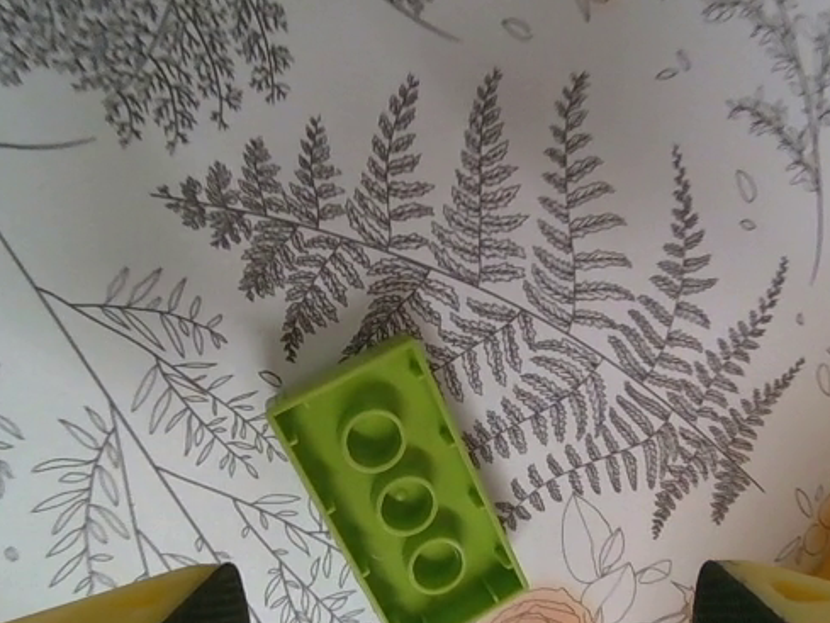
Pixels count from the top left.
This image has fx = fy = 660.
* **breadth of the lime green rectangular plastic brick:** 3.2 cm.
